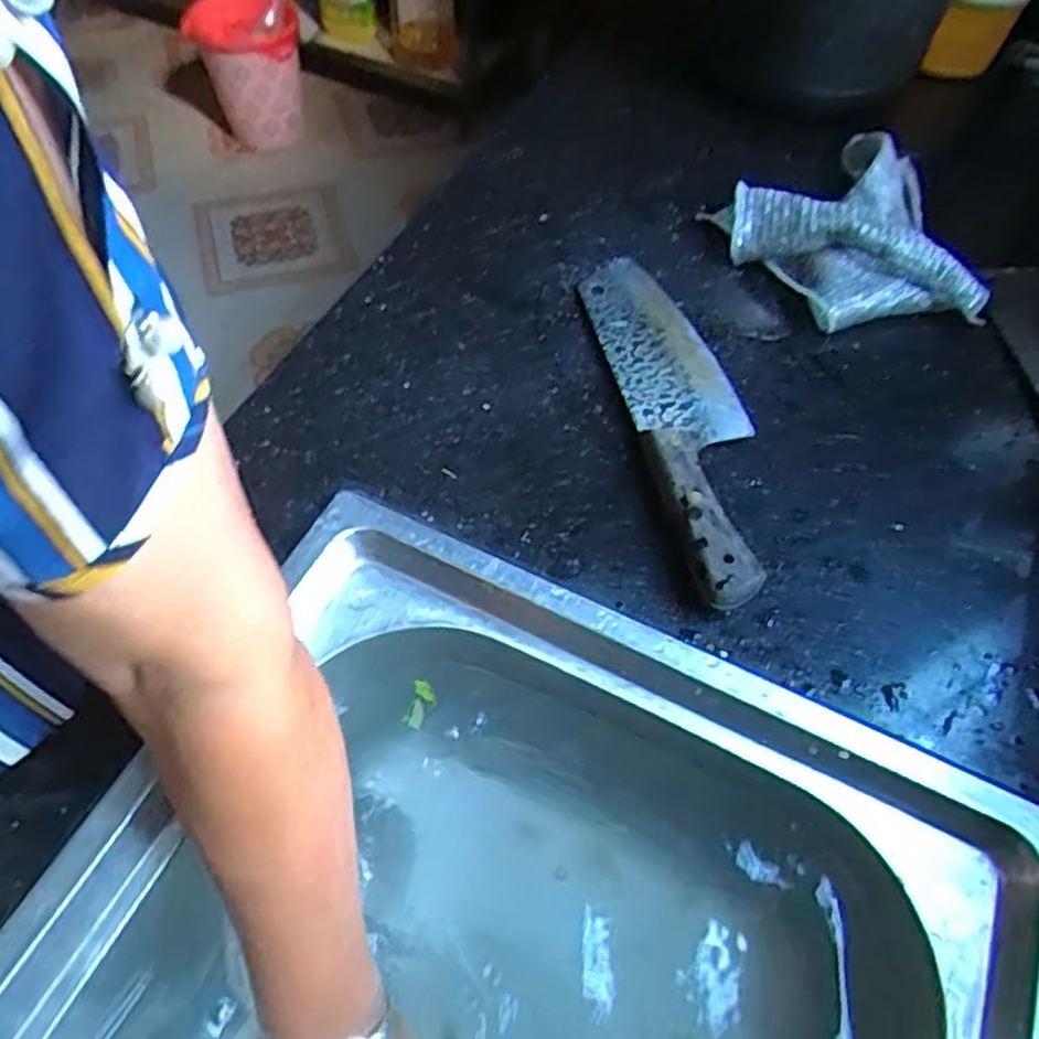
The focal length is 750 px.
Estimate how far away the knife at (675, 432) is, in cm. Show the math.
Edges: (625, 258), (757, 594)
Actual size across the view ≈ 23.9 cm
Apparent size = sqrt((757 - 625)^2 + (594 - 258)^2) = 361 px
Depth = focal length * actual size / apparent size = 750 * 23.9 / 361 = 49.7 cm
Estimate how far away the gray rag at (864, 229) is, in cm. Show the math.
Edges: (860, 132), (974, 324)
Actual size across the view ≈ 17.3 cm
Apparent size = sqrt((974 - 860)^2 + (324 - 132)^2) = 223 px
Depth = focal length * actual size / apparent size = 750 * 17.3 / 223 = 58.2 cm
